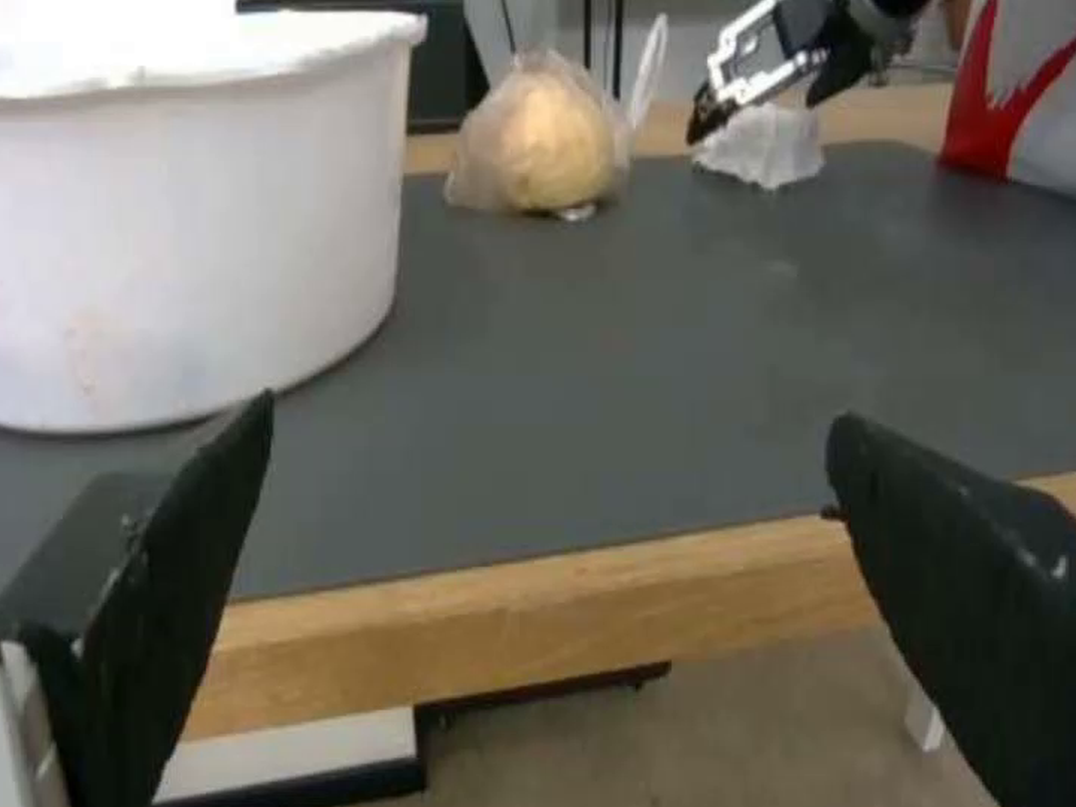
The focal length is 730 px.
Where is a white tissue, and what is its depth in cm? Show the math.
Location: (769, 146)
Edge pixels: (697, 147), (820, 147)
Span in pixels = 820 - 697 = 123 px
Real span ~ 8.2 cm
Depth = focal length * real span / span in pixels = 730 * 8.2 / 123 = 48.7 cm
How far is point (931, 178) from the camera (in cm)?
50.2
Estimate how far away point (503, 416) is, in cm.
26.3
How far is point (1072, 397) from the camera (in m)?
0.262
